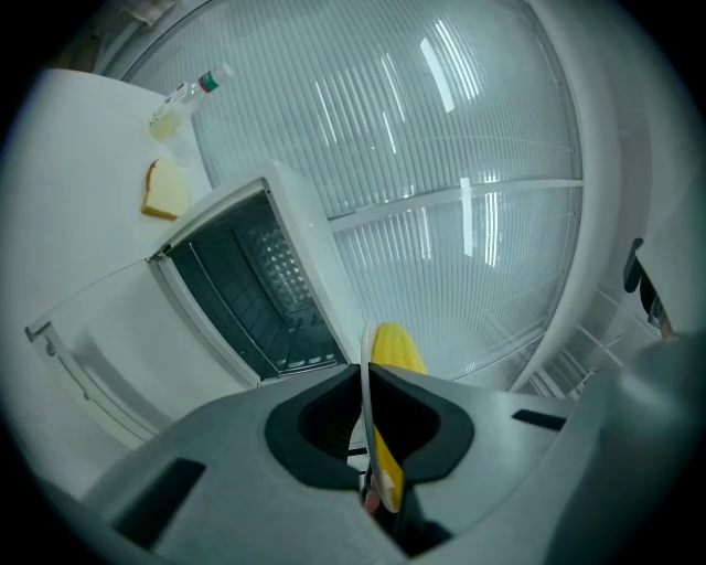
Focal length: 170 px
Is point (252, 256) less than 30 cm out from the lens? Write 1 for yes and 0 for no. 0
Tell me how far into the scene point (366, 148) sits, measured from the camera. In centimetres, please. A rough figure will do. 35 cm.
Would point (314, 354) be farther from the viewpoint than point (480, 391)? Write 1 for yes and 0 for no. 1
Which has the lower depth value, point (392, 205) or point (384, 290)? Point (392, 205).
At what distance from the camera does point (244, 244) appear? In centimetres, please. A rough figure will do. 38 cm.
